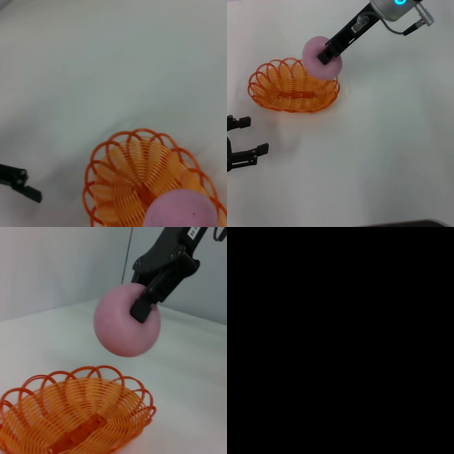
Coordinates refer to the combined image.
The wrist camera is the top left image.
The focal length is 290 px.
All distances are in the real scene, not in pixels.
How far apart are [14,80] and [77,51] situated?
0.118 metres

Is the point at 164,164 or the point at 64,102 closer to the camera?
the point at 164,164

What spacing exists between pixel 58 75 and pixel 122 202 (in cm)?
24.1

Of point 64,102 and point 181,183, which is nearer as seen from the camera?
point 181,183

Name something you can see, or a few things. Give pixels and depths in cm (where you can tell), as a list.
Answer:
- basket (137, 174): 33.0 cm
- peach (180, 210)

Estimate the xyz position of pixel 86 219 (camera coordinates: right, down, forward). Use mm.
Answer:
(-31, 122, 331)

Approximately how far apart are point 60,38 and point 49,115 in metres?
0.158

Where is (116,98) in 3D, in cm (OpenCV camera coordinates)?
(0.4, -2.2, 40.6)

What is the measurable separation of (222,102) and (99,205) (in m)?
0.192

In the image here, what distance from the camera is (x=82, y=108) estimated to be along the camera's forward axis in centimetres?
41.6

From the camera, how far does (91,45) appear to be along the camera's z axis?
47.8 centimetres

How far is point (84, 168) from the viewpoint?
36.6 cm

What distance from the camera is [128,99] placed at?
399mm

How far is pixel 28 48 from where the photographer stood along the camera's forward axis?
52.6 centimetres

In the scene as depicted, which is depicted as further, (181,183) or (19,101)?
(19,101)

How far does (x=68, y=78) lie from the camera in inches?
17.94

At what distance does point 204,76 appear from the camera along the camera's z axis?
38.0 cm

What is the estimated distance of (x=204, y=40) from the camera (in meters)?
0.411
